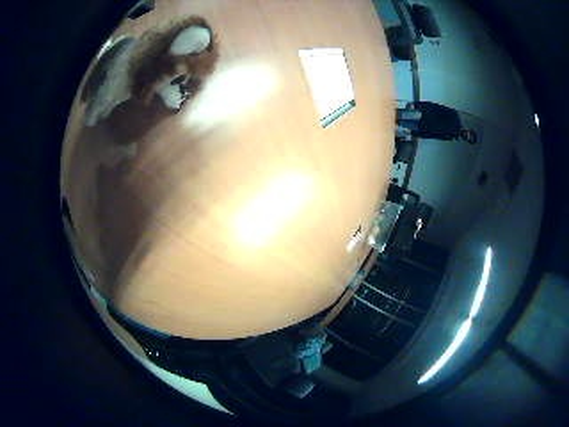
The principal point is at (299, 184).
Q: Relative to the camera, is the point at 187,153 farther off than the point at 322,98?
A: no
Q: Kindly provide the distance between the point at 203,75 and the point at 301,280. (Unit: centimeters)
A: 56.8 cm
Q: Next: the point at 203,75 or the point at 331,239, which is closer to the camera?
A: the point at 203,75
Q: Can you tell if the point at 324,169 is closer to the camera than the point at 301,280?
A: yes
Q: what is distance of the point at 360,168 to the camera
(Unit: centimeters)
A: 45.4 cm
